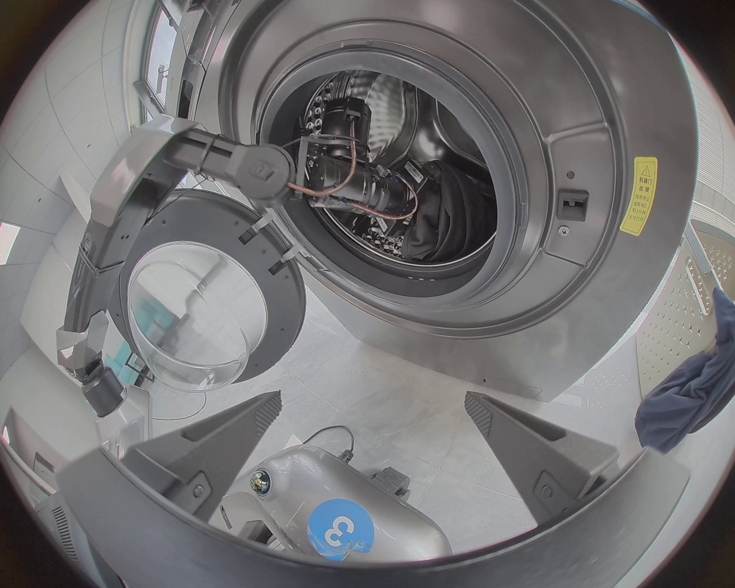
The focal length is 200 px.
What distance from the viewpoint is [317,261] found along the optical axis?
376 mm

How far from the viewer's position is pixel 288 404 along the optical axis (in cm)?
63.9

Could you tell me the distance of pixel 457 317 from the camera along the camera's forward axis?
26.7cm

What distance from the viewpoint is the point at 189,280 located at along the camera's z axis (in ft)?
0.833

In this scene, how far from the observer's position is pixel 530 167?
0.091m

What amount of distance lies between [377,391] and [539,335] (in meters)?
0.462

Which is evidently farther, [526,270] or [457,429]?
[457,429]

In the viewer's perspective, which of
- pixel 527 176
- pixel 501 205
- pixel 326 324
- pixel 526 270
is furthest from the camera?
pixel 326 324

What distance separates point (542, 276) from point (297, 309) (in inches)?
15.92

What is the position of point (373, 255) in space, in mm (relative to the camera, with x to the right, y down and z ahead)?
(11, -71, 372)

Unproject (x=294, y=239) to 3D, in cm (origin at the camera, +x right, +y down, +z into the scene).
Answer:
(-13.3, -9.8, 34.5)

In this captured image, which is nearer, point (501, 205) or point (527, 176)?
point (527, 176)

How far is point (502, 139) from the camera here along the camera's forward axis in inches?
3.45

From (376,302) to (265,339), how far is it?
0.261 meters

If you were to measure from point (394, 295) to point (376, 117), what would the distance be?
38.3 centimetres

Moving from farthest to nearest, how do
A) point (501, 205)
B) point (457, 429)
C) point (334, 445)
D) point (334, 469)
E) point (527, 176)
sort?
1. point (334, 445)
2. point (457, 429)
3. point (334, 469)
4. point (501, 205)
5. point (527, 176)

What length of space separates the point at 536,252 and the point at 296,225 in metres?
0.313

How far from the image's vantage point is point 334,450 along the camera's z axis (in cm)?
47.0

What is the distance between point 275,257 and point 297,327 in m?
0.171

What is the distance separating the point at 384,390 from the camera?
1.768ft

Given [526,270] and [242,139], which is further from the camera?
[242,139]

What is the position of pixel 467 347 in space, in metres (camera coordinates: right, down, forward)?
(0.169, 0.091, 0.306)

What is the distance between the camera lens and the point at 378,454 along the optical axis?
1.385 feet
